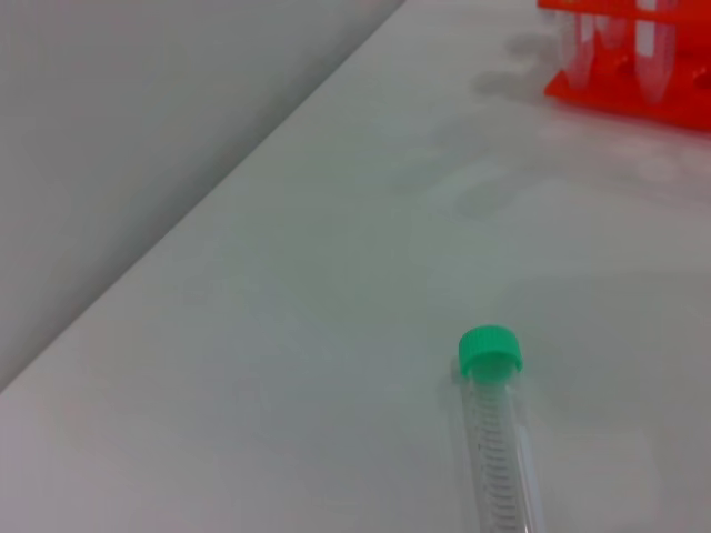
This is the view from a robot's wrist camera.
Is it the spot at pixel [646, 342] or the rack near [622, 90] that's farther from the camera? The rack near [622, 90].
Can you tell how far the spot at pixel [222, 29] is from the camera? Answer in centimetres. Around 35.4 centimetres.
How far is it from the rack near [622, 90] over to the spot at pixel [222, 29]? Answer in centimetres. Around 20.1 centimetres.
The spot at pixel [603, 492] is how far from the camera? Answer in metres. Around 0.210 metres.
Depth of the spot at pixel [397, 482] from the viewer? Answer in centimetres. Around 22.9 centimetres.
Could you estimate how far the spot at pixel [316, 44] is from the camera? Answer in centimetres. Around 41.7 centimetres.
